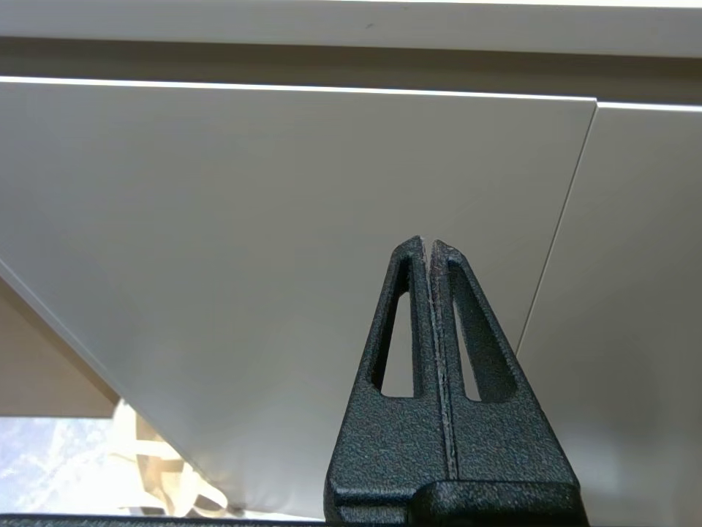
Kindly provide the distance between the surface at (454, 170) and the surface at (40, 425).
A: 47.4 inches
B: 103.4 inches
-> A
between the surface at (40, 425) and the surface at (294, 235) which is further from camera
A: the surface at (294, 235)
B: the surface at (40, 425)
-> B
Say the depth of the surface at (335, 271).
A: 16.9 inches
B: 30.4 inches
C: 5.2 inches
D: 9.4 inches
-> A
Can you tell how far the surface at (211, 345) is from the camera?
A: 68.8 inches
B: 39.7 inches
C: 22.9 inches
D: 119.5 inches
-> C
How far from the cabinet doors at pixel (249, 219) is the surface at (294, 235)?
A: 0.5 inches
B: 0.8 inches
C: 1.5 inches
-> C
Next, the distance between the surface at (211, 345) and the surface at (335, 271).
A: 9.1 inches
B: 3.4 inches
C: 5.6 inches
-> A
